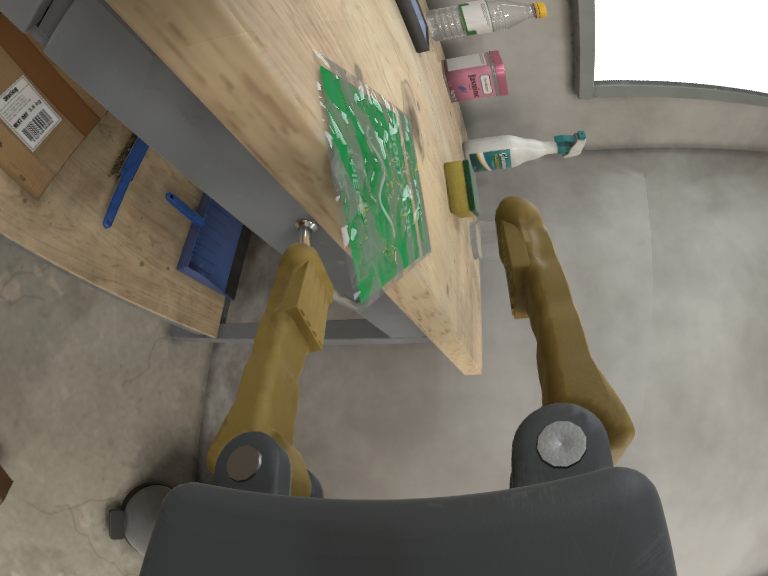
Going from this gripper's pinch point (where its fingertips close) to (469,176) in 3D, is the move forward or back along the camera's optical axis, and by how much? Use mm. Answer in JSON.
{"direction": "forward", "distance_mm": 250}

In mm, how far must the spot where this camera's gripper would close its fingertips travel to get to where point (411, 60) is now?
278

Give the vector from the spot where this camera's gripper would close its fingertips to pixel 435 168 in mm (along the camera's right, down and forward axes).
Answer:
(45, -112, 210)

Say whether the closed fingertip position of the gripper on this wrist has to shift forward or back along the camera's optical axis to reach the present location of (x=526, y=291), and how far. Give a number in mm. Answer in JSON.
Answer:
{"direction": "back", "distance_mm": 40}

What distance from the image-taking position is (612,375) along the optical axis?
626mm

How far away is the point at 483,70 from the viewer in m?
0.521

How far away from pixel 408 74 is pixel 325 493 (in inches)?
34.79

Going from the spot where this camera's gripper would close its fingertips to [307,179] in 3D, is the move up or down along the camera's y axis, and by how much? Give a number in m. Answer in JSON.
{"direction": "up", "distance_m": 0.036}

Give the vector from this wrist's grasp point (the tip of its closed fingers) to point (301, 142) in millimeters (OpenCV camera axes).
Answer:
(-44, -45, -5)

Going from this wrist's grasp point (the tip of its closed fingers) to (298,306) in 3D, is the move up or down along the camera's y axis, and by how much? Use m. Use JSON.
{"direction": "down", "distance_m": 0.020}

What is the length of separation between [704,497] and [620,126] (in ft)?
3.231

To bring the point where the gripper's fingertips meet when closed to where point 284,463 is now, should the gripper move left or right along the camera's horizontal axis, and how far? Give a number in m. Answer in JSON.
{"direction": "left", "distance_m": 0.031}

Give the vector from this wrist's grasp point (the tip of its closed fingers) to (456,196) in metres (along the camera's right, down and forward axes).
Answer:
(0.077, -0.095, 0.259)

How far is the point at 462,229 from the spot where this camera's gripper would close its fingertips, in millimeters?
393

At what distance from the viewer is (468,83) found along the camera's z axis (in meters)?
0.550

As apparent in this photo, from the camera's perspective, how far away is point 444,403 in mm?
749

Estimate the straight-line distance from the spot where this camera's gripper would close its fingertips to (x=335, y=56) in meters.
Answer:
0.103

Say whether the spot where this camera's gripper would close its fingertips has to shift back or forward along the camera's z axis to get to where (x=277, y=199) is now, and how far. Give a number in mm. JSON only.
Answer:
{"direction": "forward", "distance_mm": 124}

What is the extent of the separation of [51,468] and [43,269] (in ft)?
1.622

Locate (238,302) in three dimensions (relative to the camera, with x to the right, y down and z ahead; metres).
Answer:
(-0.506, 0.050, 1.116)
